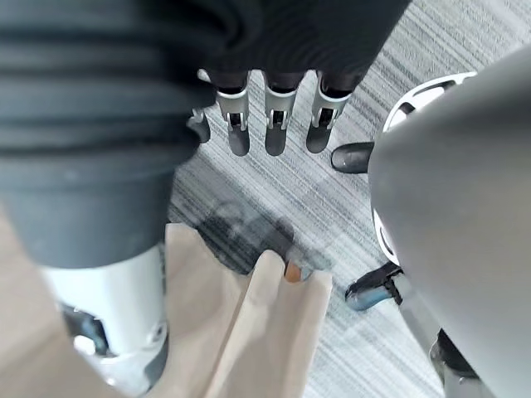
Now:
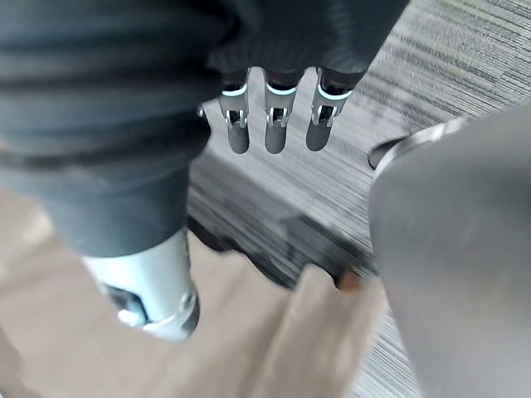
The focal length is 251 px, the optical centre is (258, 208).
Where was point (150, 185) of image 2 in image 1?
on the gripper
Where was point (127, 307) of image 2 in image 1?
on the gripper
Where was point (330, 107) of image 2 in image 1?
on the gripper
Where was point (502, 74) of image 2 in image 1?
hidden
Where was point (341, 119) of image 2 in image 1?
hidden
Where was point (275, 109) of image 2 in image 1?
on the gripper
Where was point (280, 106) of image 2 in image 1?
on the gripper
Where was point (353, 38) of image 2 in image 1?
on the gripper
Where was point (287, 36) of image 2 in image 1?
on the gripper
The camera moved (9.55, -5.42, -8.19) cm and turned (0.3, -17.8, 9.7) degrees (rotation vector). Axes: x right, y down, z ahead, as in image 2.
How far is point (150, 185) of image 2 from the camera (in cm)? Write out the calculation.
In image 1: it moves with the camera, so can't triangulate
Estimated depth ≈ 6.7 cm
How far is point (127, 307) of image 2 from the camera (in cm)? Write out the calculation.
In image 1: it moves with the camera, so can't triangulate
Estimated depth ≈ 9.2 cm
